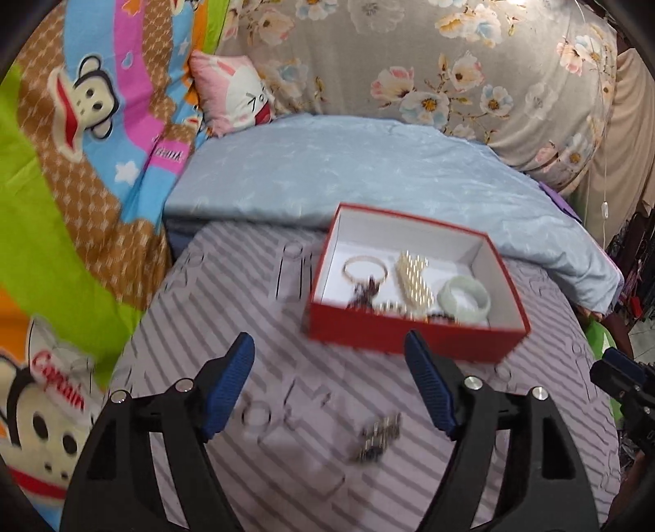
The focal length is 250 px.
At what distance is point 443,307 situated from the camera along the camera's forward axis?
289 mm

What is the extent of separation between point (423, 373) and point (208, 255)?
32.4cm

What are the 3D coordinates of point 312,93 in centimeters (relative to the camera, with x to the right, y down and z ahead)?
(-6.2, -74.4, 89.6)

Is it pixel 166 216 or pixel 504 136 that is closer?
pixel 166 216

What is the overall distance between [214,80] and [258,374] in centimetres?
88.4

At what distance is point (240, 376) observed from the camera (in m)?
0.093

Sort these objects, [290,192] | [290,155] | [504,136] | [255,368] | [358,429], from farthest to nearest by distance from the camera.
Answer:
1. [504,136]
2. [290,155]
3. [290,192]
4. [255,368]
5. [358,429]

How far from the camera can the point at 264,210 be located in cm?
38.3

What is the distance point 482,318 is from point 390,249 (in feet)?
0.558

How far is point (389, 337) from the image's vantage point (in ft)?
0.725

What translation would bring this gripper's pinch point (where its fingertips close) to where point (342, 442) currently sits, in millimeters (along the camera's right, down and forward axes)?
(13, 113, 44)

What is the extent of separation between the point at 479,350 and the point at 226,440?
0.256 meters

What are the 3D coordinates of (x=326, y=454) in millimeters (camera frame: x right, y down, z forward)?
(-1, 155, 165)

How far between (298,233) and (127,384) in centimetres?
31.6

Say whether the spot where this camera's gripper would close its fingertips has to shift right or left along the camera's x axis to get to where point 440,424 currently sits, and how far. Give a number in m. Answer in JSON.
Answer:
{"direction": "right", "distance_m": 0.038}

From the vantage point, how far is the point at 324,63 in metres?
0.782

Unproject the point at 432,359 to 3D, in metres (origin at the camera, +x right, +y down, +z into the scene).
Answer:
(0.041, 0.036, 0.088)

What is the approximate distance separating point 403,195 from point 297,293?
29.4cm

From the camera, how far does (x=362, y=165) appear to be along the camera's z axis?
560mm

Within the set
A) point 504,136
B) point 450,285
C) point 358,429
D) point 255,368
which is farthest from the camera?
point 504,136

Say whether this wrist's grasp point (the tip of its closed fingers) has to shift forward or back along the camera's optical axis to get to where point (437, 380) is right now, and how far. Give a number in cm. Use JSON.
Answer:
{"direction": "back", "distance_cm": 5.4}

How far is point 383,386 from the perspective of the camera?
8.45 inches

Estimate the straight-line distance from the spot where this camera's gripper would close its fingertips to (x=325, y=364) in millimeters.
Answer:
116

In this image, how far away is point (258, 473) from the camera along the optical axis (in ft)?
0.474

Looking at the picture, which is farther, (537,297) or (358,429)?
(537,297)

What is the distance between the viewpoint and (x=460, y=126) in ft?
2.982

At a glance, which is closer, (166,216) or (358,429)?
(358,429)
